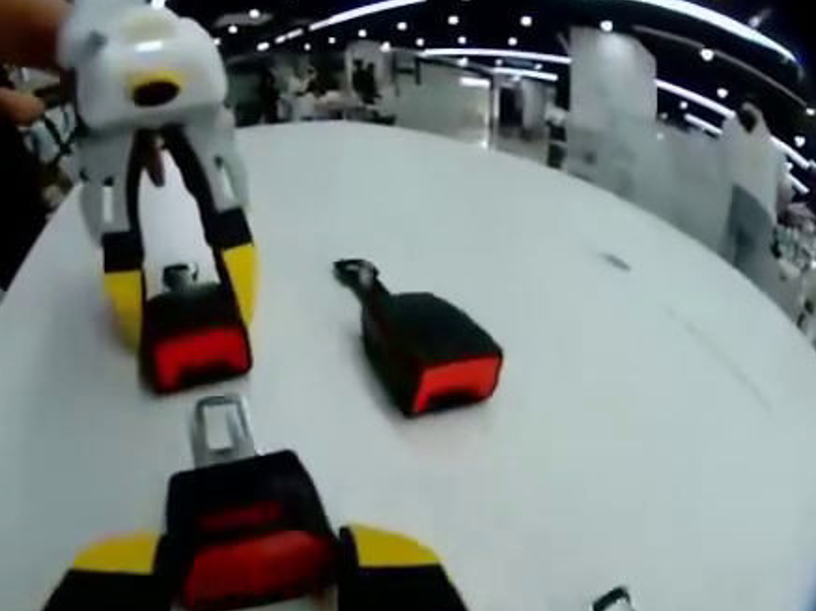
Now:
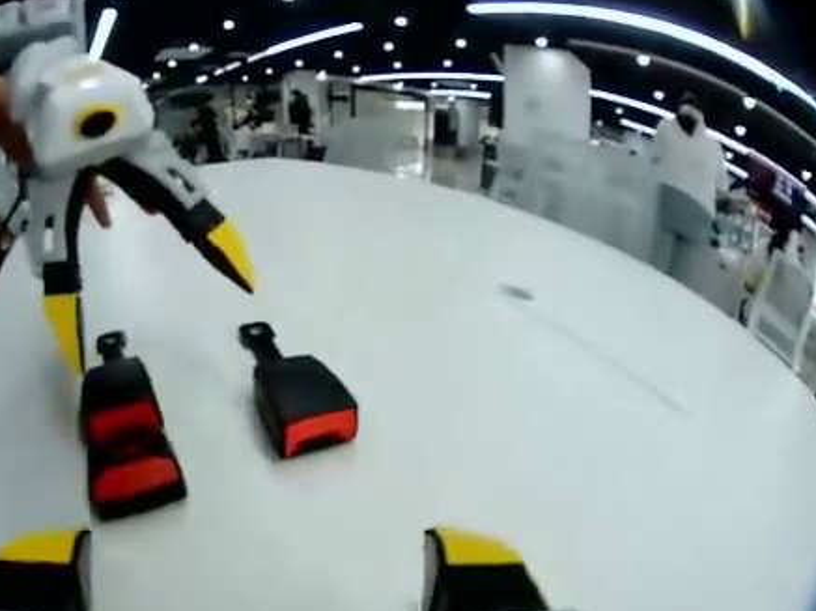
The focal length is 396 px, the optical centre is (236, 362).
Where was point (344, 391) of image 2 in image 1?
[484, 334]
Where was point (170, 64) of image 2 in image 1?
[231, 30]
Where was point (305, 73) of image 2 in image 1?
[369, 44]
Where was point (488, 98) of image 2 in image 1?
[554, 79]
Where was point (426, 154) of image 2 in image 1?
[492, 132]
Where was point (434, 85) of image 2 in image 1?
[499, 62]
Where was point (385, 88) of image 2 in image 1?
[450, 63]
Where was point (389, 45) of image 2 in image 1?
[453, 19]
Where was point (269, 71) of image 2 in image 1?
[332, 41]
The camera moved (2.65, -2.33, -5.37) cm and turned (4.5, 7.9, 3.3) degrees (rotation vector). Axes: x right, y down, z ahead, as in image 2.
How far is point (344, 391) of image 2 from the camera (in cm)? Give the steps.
In image 1: (484, 334)
Lens distortion: too large to triangulate
Estimated depth ≈ 22.2 cm
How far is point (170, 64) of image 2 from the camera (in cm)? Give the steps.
In image 1: (231, 30)
Lens distortion: too large to triangulate
Estimated depth ≈ 459.5 cm
